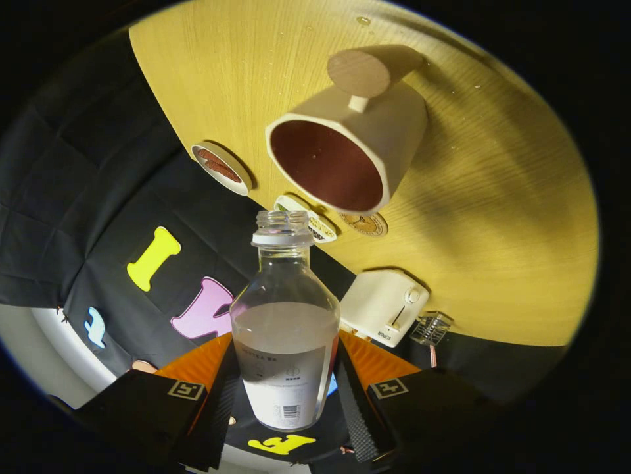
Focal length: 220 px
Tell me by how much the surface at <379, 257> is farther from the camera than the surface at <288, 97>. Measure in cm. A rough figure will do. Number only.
25
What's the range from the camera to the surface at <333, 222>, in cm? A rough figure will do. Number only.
44
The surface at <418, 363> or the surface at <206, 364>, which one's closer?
surface at <206, 364>
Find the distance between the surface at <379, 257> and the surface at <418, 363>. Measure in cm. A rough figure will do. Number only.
73
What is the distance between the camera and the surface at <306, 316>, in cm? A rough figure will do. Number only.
10
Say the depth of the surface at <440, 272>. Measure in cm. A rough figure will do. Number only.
33
